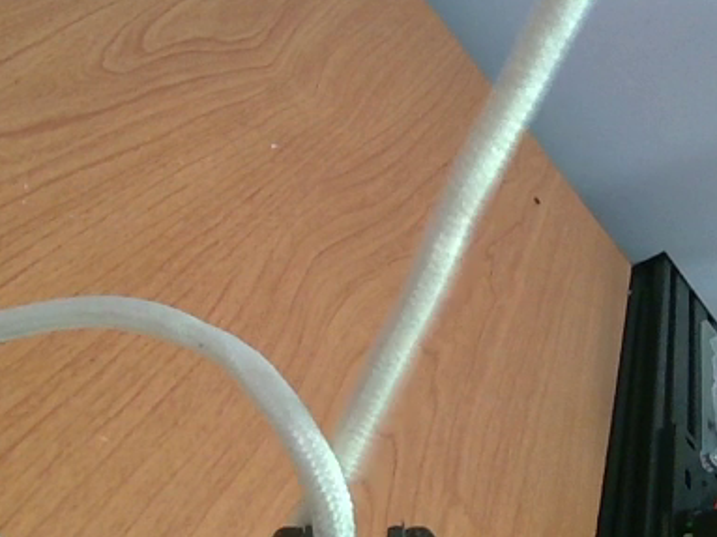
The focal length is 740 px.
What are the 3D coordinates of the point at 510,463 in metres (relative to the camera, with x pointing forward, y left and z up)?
(0.347, -0.073, -0.093)

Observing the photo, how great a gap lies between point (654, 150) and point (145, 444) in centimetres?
52.1

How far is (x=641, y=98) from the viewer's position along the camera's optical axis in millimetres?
594

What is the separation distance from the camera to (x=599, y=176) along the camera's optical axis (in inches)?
25.05

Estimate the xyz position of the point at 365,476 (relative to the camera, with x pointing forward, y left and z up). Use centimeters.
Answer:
(27.7, -0.3, -8.0)

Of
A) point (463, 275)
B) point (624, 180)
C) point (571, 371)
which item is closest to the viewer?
point (463, 275)

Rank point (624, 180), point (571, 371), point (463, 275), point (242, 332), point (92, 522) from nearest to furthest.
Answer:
point (92, 522) < point (242, 332) < point (463, 275) < point (571, 371) < point (624, 180)

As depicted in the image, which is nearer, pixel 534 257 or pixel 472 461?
pixel 472 461

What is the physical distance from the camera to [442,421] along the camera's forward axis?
326 mm

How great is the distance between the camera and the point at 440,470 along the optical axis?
309mm

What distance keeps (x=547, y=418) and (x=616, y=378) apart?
0.337 ft

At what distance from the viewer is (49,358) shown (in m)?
0.210

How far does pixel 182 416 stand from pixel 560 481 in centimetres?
22.1

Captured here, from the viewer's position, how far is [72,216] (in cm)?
24.0

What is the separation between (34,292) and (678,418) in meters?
0.446

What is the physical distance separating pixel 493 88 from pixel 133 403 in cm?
42.3

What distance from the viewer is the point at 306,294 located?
30.3cm

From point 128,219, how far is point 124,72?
70 millimetres

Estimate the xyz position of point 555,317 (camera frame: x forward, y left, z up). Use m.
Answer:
(0.456, -0.122, -0.031)

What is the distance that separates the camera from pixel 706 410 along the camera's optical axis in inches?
21.73

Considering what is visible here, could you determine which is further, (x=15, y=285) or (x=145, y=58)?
(x=145, y=58)

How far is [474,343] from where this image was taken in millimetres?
376

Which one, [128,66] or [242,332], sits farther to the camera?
[128,66]
